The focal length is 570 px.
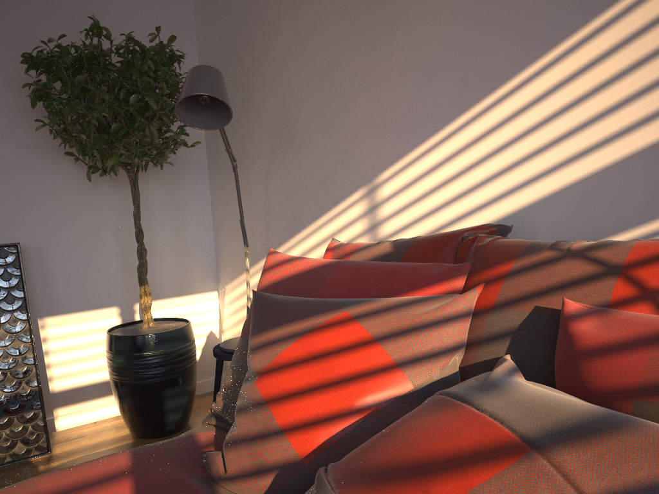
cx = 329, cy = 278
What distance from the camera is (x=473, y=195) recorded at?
1.82 meters

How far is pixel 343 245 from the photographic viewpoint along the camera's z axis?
206cm

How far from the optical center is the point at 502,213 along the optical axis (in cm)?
174

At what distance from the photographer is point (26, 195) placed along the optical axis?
2.86 metres

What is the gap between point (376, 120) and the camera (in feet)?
7.04

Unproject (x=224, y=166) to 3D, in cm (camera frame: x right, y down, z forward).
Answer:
(-60, -63, 323)

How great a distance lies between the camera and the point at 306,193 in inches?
102

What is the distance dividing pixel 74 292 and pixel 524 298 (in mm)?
2509

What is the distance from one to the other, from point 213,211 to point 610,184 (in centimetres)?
243

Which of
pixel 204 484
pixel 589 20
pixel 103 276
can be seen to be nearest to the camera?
pixel 204 484

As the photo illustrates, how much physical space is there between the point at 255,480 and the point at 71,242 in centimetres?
227

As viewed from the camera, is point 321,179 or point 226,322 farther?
point 226,322

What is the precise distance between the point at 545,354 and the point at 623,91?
0.72 m

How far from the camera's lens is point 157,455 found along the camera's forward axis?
1.38 metres

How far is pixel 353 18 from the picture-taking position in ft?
7.14

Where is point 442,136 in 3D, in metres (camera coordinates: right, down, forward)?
(0.37, -0.47, 1.89)

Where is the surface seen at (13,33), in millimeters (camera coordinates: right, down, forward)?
(-1540, -1195, 2775)

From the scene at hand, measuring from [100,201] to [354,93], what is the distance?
5.26ft

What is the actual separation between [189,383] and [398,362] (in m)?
1.89

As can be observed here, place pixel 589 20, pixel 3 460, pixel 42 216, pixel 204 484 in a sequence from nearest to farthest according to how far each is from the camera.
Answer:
pixel 204 484
pixel 589 20
pixel 3 460
pixel 42 216

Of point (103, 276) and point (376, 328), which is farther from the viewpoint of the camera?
point (103, 276)

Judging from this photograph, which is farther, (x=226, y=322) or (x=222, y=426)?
(x=226, y=322)

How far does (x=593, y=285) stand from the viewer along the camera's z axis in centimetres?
118
